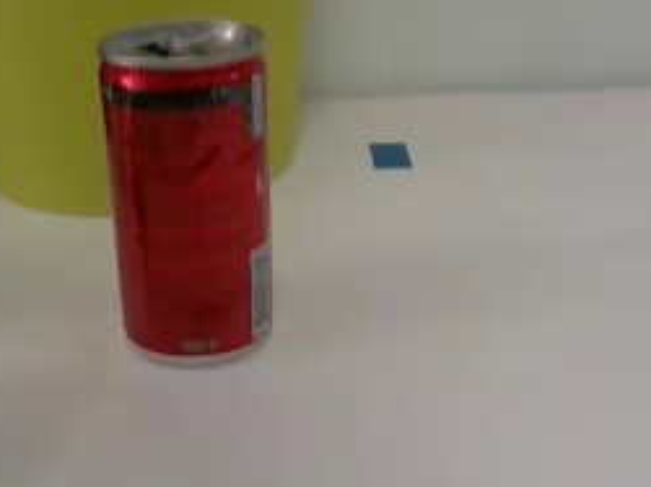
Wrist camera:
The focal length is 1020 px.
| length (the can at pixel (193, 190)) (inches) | 4.3 |
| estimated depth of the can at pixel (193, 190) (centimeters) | 30.8 |
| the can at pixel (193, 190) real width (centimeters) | 4.9 |
